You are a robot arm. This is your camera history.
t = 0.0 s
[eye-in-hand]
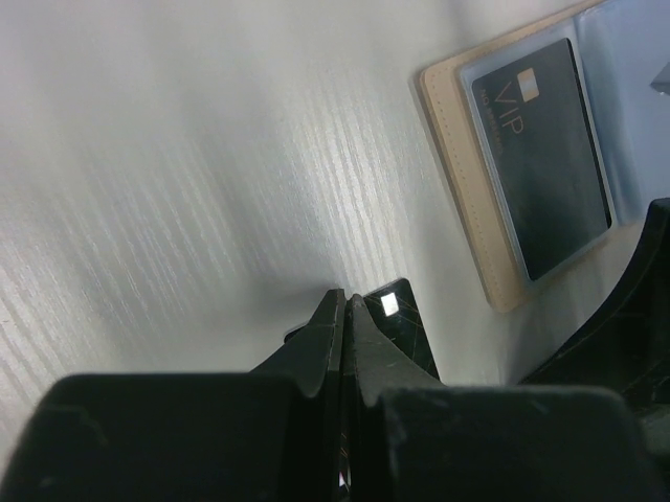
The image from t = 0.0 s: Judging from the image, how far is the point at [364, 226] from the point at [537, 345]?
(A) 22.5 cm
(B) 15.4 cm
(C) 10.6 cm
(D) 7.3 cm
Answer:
C
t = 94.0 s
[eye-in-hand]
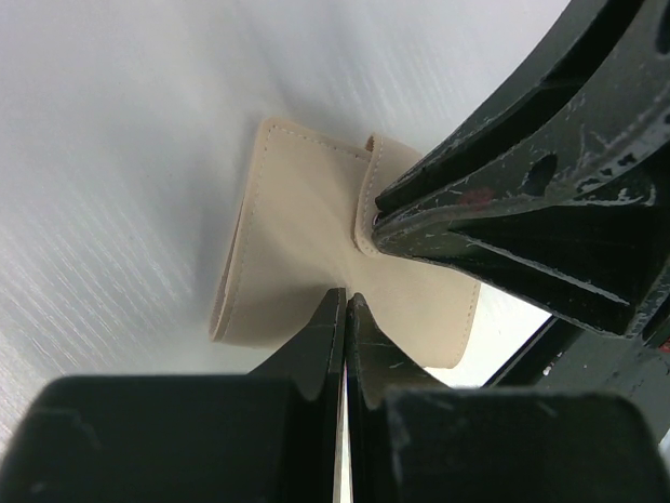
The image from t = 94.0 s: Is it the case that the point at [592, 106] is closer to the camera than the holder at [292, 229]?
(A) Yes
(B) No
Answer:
A
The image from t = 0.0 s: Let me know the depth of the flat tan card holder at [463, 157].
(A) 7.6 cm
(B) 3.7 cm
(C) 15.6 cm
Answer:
C
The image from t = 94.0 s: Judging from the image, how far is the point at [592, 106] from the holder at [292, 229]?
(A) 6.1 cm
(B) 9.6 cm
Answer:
B
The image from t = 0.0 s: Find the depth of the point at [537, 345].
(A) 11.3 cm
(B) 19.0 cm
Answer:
B
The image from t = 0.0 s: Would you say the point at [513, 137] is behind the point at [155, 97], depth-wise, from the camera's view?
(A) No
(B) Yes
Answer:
B
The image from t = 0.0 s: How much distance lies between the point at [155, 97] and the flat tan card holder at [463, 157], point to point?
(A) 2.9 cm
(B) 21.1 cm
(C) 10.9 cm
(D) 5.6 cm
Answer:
C
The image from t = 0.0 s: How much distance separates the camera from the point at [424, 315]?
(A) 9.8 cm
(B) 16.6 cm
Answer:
B
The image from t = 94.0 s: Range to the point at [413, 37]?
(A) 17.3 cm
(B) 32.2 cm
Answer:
A
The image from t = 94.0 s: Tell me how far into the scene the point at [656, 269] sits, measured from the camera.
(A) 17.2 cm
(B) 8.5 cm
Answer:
B
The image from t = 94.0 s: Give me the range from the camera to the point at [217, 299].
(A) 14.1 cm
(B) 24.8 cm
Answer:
A
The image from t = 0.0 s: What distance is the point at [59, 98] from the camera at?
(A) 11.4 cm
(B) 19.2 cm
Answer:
A
